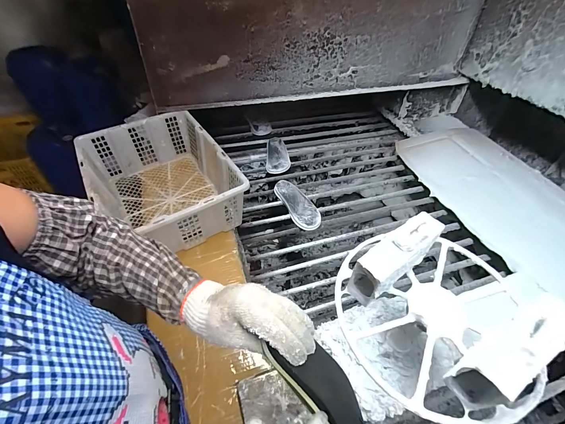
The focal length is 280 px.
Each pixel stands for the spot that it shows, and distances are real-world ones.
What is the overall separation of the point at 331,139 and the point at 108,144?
0.876 meters

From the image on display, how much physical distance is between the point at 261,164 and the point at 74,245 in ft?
2.924

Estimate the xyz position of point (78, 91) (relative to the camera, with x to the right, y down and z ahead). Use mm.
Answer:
(-1201, -711, 1650)

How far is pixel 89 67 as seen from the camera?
161.6 centimetres

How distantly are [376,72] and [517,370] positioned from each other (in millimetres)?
1109

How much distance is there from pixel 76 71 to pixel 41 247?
6.029ft

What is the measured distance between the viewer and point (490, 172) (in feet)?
3.496

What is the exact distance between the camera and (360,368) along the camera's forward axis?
51.1 cm

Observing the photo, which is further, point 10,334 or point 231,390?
point 231,390

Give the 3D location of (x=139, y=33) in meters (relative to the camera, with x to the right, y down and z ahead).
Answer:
(-0.410, -0.513, 0.803)

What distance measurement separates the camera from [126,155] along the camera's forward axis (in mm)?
946

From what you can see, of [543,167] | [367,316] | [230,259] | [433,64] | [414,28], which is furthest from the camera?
[543,167]

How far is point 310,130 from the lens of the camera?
132.3cm

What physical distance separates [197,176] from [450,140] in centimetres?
104.3

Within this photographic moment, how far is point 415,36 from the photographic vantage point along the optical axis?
105.3cm

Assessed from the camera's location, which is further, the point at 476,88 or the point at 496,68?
the point at 476,88

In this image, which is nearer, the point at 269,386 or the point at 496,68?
the point at 269,386

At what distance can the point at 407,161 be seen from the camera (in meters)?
1.162

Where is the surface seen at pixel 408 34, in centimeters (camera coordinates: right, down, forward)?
(47.0, -66.4, 104.3)

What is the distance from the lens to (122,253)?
15.08 inches

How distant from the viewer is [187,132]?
100.3cm

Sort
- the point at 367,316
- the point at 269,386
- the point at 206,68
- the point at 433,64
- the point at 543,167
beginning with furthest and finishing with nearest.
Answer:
the point at 543,167 → the point at 433,64 → the point at 206,68 → the point at 367,316 → the point at 269,386

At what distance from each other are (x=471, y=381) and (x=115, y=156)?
105.5 cm
